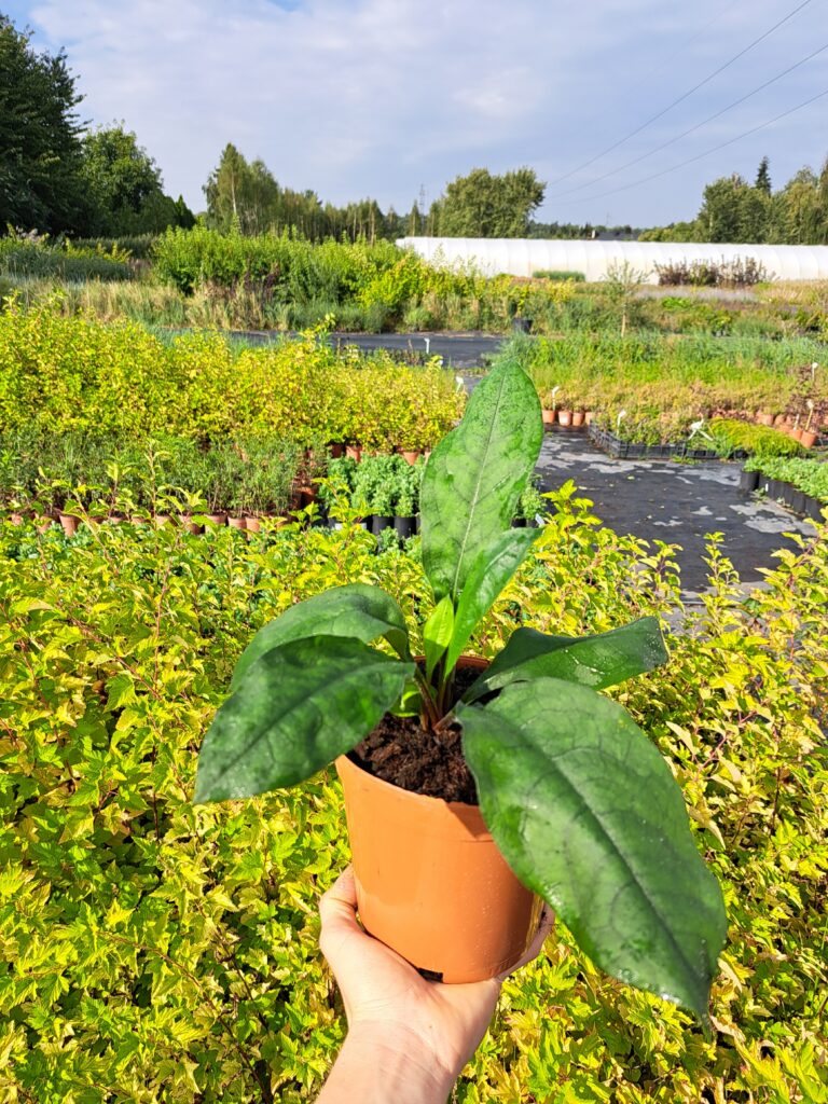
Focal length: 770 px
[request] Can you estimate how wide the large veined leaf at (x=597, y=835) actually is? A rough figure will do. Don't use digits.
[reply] nine centimetres
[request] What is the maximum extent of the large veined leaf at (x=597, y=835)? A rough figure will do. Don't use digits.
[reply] nineteen centimetres
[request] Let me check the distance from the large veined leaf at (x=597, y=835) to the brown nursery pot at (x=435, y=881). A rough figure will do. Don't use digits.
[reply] seventeen centimetres
